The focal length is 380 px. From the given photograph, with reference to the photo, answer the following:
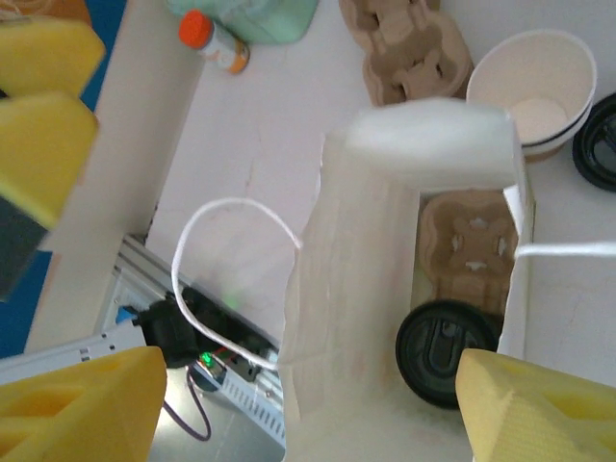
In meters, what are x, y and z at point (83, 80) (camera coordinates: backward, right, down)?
(-0.203, -0.121, -0.081)

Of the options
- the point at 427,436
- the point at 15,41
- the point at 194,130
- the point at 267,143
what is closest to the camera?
the point at 15,41

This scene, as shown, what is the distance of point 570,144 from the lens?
38.3cm

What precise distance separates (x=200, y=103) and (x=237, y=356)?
0.449 m

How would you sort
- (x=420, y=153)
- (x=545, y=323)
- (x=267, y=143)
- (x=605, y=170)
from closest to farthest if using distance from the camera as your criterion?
1. (x=420, y=153)
2. (x=605, y=170)
3. (x=545, y=323)
4. (x=267, y=143)

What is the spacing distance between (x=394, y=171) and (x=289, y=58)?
14.61 inches

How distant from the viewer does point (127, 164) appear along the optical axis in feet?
2.349

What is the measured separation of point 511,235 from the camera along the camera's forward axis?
0.391 meters

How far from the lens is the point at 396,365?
14.98 inches

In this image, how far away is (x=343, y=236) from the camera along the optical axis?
28.4cm

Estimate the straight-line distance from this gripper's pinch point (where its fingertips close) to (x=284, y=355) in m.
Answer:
0.153

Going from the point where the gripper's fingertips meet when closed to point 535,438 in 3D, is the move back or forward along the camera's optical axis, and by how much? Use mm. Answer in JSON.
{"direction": "back", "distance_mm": 30}

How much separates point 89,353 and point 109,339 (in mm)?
25

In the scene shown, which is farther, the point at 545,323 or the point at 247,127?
the point at 247,127

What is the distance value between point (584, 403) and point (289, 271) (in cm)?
48.9

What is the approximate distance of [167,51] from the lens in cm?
69.8

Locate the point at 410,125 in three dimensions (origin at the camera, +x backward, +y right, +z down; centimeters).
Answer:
(-22.2, 6.1, -6.2)

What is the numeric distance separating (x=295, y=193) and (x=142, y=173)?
0.368m

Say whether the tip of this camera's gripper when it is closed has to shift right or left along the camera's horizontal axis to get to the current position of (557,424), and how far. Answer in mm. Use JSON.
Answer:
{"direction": "right", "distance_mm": 39}

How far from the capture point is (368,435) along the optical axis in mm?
278

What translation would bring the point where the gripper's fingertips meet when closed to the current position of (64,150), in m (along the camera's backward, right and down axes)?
(-0.024, -0.077, -0.059)

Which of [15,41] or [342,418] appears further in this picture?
[342,418]

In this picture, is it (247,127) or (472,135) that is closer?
(472,135)

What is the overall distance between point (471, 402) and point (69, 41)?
0.232 m

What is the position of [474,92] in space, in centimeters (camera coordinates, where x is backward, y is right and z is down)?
(-32.4, 14.6, -11.9)

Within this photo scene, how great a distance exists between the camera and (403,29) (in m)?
0.410

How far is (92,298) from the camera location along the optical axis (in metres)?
0.765
